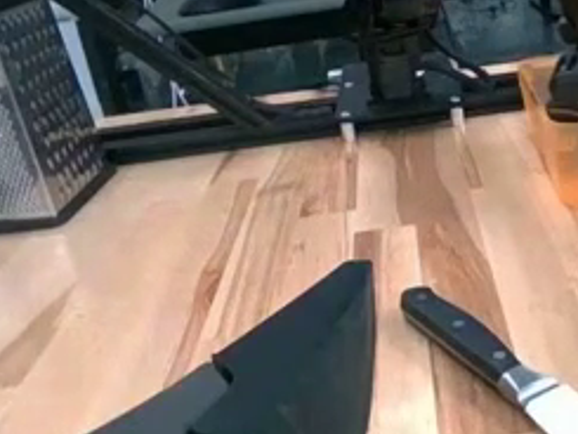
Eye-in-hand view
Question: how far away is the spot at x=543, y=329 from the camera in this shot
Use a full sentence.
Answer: The spot at x=543, y=329 has a depth from the camera of 15.8 in.

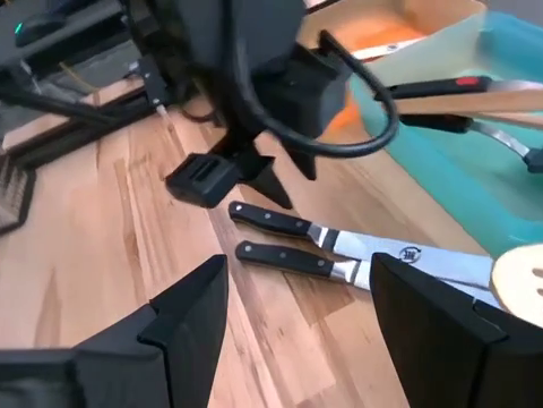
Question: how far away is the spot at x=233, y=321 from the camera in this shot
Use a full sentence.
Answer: The spot at x=233, y=321 has a depth from the camera of 12.8 in.

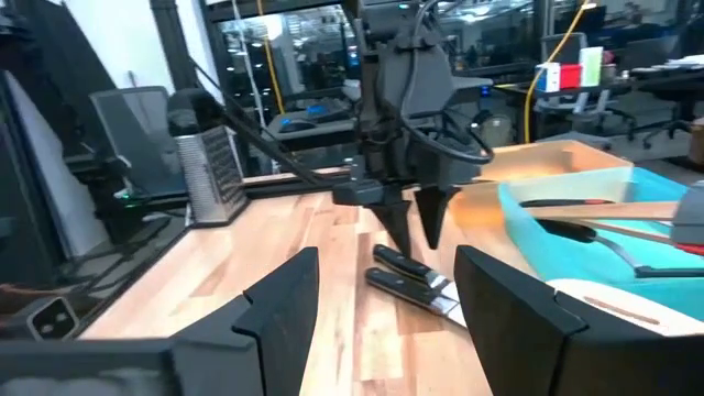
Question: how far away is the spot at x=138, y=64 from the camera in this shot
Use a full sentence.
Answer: The spot at x=138, y=64 has a depth from the camera of 119.6 in.

